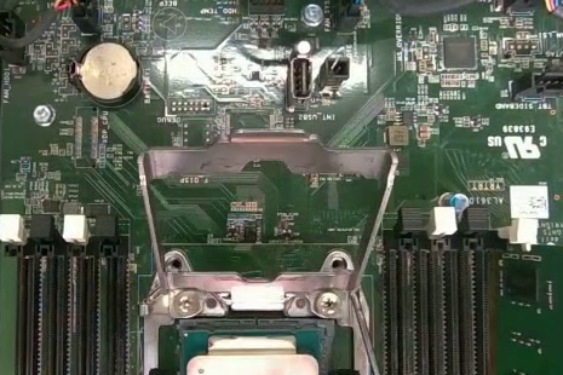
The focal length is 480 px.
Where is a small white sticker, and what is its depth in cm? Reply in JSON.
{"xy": [529, 200], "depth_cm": 16.4}
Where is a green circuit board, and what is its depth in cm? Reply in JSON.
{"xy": [426, 91], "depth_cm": 16.7}
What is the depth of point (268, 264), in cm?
16.4
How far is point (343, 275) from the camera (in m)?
0.161
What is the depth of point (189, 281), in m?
0.161
